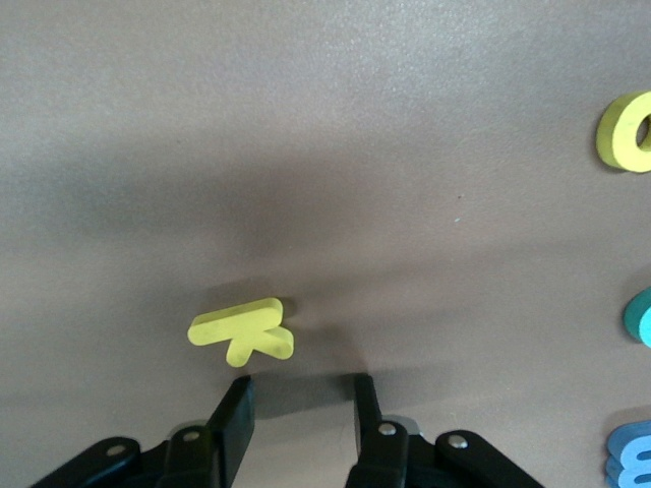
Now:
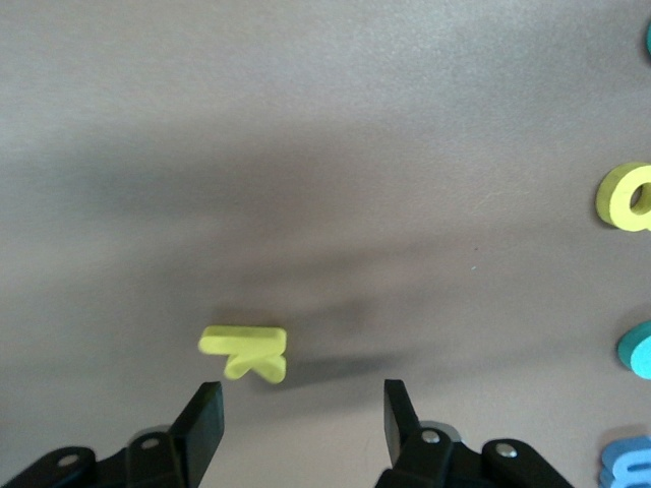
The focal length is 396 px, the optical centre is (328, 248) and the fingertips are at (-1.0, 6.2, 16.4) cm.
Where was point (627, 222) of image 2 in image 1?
[633, 161]
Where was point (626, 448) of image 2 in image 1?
[635, 434]
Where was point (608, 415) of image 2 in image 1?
[615, 396]
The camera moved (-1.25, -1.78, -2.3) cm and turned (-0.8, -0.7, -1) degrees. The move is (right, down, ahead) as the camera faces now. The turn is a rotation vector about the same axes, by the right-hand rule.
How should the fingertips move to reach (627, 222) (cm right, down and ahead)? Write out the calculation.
In image 1: (633, 161)
Lens distortion: small
Without the rotation = (633, 161) rotated by (0.8, 0.7, 1) degrees = (643, 160)
Disparity in y = 160 − 222 = -62 px
Pixels from centre = 160 − 248 = -88 px
Depth = (focal length × move down − pixels from centre × move ahead) ÷ disparity = (396 × (-1.78) − (-88) × (-2.3)) ÷ (-62) = (-704.88 − 202.4) ÷ (-62) = -907.28 ÷ (-62) = 14.6 cm
Right of the camera ≈ 11.2 cm
Down from the camera ≈ -1.0 cm
Offset = (right, down, depth) − fingertips = (11.2, -1.0, 14.6) − (-1.0, 6.2, 16.4) = (12.2, -7.2, -1.8) cm
Between the fingers? no
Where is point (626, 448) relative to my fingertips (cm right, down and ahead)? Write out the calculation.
In image 1: (635, 434)
Lens distortion: small
Without the rotation = (635, 434) rotated by (0.8, 0.7, 1) degrees = (637, 434)
Disparity in y = 434 − 448 = -14 px
Pixels from centre = 434 − 248 = 186 px
Depth = (focal length × move down − pixels from centre × move ahead) ÷ disparity = (396 × (-1.78) − 186 × (-2.3)) ÷ (-14) = (-704.88 − (-427.8)) ÷ (-14) = -277.08 ÷ (-14) = 19.8 cm
Right of the camera = (x − centre x) × depth ÷ focal length = (626 − 328) × 19.8 ÷ 396 = 14.9 cm
Down from the camera = (y − centre y) × depth ÷ focal length = (448 − 248) × 19.8 ÷ 396 = 10.0 cm
Offset = (right, down, depth) − fingertips = (14.9, 10.0, 19.8) − (-1.0, 6.2, 16.4) = (15.9, 3.8, 3.4) cm
Between the fingers? no
